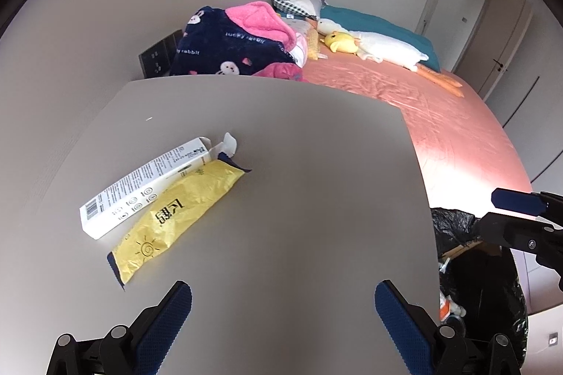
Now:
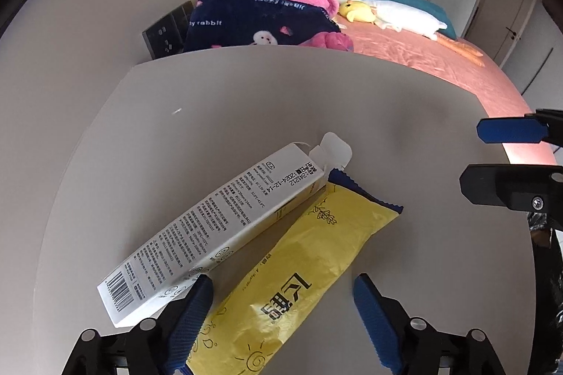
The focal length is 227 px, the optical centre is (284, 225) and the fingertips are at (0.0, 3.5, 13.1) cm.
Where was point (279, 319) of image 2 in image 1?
[164, 223]
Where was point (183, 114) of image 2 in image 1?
[158, 122]
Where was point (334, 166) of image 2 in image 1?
[223, 151]
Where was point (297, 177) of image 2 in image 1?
[193, 154]
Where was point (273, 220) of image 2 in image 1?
[179, 178]
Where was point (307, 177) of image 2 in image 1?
[198, 154]
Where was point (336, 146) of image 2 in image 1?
[228, 141]
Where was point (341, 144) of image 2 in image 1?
[231, 139]
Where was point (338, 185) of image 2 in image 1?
[218, 159]
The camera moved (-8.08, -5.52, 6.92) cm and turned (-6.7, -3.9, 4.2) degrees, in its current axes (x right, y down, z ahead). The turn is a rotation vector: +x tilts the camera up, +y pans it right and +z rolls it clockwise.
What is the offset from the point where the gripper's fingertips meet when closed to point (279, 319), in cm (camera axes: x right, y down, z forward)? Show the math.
Match in image 1: (164, 223)
Lens distortion: significant, but it mostly cancels in the depth
Without the rotation = (164, 223) rotated by (6.7, 3.9, -4.2) degrees = (182, 205)
Parallax in y = 205 - 319 = -114 px
Pixels from centre = 205 - 225 = -20 px
Depth = (focal length * move down - pixels from centre * move ahead) / parallax = (227 * (-5.52) - (-20) * 6.92) / (-114) = (-1253.04 - (-138.4)) / (-114) = -1114.64 / (-114) = 9.8 cm
Right of the camera: about -0.2 cm
Down from the camera: about 4.3 cm
From the fingertips = (right, down, depth) - fingertips = (-0.2, 4.3, 9.8) - (0.0, 3.5, 13.1) = (-0.2, 0.8, -3.3) cm
Between the fingers? maybe
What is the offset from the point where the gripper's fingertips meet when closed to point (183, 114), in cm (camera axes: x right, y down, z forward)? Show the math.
Match in image 1: (158, 122)
Lens distortion: too large to triangulate
Depth by eye: about 16.2 cm
Right of the camera: about -8.5 cm
Down from the camera: about -9.4 cm
From the fingertips = (right, down, depth) - fingertips = (-8.5, -9.4, 16.2) - (0.0, 3.5, 13.1) = (-8.5, -12.9, 3.1) cm
Between the fingers? no
